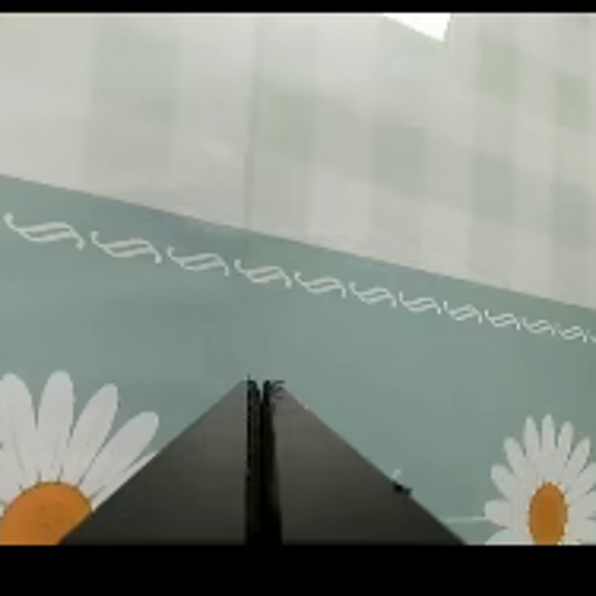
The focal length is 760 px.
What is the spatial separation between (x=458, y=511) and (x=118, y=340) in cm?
22.5

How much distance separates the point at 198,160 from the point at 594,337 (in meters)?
0.319

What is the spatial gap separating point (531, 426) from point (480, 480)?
0.056 meters

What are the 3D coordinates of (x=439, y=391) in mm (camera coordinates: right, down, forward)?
(79, 52, 429)

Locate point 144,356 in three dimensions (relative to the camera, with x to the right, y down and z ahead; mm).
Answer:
(-65, 25, 321)

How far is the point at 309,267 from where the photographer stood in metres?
0.379

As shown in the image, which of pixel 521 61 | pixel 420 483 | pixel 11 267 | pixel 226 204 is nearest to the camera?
pixel 11 267

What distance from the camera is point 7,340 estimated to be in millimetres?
287

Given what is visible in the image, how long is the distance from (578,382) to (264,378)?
0.252 m

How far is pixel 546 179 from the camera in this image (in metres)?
0.502

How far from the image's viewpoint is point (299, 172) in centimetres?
37.9

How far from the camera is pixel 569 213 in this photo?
20.28 inches

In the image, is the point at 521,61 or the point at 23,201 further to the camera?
the point at 521,61

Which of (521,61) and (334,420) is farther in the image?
(521,61)

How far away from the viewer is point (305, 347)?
0.374m

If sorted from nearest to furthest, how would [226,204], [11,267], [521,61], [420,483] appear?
[11,267], [226,204], [420,483], [521,61]

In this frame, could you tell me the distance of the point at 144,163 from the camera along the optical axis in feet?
1.072

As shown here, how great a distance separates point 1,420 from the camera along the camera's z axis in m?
0.283

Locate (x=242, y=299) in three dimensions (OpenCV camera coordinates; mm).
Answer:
(-26, 1, 354)

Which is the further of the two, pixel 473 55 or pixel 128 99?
pixel 473 55

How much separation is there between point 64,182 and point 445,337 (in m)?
0.231

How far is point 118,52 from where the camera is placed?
12.68 inches

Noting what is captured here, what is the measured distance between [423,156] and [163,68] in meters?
0.164
